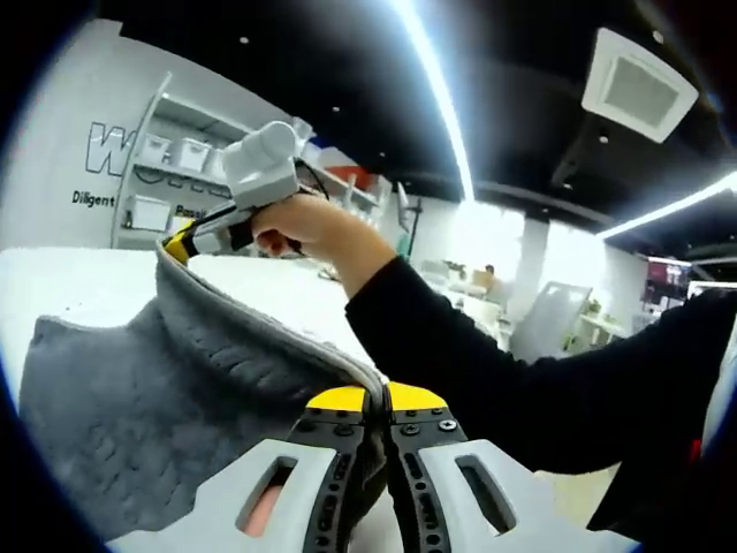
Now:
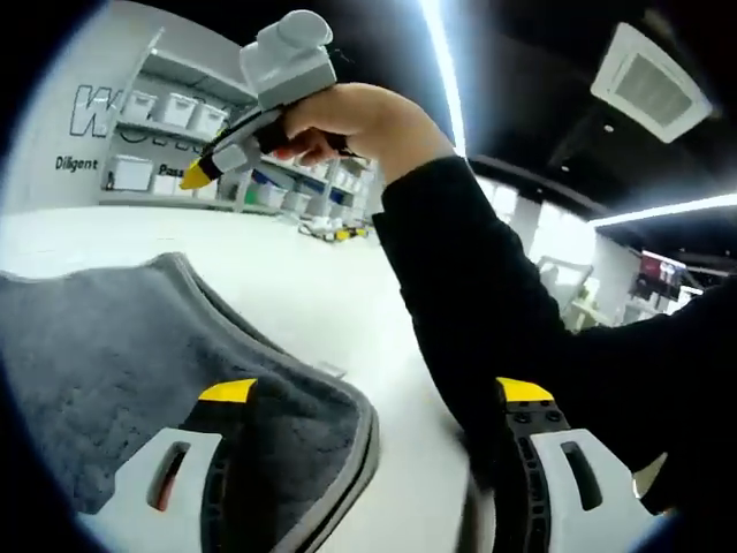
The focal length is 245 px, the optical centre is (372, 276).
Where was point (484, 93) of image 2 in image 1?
[482, 121]
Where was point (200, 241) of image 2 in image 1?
[233, 291]
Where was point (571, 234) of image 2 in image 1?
[581, 249]
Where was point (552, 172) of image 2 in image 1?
[555, 190]
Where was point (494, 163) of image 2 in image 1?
[499, 188]
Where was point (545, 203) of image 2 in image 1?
[552, 222]
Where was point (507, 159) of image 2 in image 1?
[511, 183]
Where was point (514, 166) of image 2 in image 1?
[518, 189]
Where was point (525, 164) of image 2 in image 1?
[529, 185]
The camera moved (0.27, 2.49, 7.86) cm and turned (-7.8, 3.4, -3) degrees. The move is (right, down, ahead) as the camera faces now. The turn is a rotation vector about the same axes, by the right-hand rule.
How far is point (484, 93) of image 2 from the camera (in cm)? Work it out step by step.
Match in image 1: (482, 121)
Lens distortion: too large to triangulate
Depth by eye ≈ 225.0 cm
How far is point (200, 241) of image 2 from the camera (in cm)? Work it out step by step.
Match in image 1: (233, 291)
Lens distortion: too large to triangulate
Depth by eye ≈ 44.8 cm
